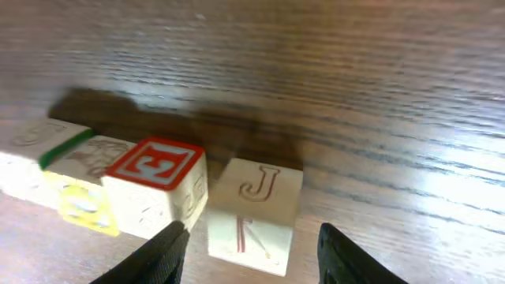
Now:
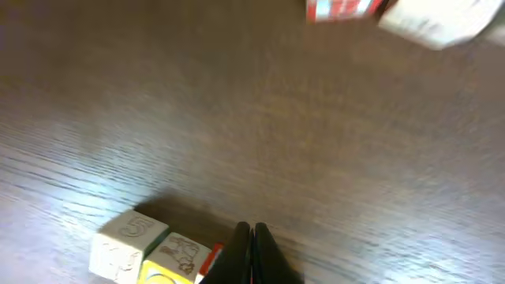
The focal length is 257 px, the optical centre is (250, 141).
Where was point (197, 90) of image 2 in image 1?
out of view
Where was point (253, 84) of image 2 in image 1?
out of view
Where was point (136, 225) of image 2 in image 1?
[39, 132]
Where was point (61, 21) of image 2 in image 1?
out of view
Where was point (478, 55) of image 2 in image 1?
out of view
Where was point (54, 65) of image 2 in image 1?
out of view
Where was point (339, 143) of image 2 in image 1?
out of view
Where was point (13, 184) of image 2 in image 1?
out of view
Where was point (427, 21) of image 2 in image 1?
out of view
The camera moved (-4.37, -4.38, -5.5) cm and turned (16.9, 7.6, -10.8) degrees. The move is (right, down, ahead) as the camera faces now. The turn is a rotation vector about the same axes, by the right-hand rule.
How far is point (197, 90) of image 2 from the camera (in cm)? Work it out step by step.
In image 1: out of view, so can't triangulate
Depth by eye ≈ 15.1 cm
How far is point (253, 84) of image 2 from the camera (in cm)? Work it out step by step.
In image 1: out of view, so can't triangulate
Depth by eye ≈ 14.3 cm
